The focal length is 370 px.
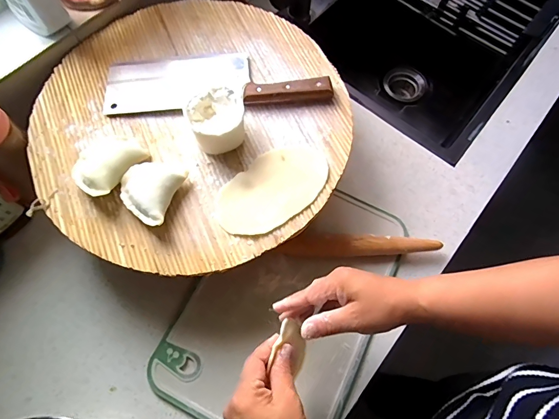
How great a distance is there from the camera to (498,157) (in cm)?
67.2

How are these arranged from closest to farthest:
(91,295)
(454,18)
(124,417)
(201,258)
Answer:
1. (201,258)
2. (124,417)
3. (91,295)
4. (454,18)

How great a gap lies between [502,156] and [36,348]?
2.688 ft

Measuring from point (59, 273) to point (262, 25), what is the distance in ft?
1.61

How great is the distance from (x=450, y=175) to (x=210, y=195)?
43.1 centimetres

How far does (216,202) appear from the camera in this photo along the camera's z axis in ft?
1.51

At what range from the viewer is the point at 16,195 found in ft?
1.74

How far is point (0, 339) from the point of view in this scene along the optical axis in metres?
0.52

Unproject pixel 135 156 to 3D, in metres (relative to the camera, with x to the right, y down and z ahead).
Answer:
(-0.181, -0.066, 0.464)

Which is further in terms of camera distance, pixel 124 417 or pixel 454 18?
pixel 454 18

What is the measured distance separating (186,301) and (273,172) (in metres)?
0.23

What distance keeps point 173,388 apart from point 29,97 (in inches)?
17.44

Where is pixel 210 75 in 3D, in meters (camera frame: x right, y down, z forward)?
(-0.101, -0.196, 0.540)

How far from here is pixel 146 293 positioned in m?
0.54

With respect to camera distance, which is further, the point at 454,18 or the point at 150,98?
the point at 454,18

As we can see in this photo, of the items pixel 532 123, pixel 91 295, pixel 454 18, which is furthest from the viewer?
pixel 454 18

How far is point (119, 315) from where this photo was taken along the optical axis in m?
0.53

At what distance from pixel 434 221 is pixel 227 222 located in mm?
360

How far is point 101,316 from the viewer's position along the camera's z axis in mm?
532

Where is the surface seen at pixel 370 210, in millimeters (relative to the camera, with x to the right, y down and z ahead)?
(149, 1, 599)

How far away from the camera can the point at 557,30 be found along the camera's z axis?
0.81m

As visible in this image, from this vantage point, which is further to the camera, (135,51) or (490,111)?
(490,111)

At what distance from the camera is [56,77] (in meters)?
0.53
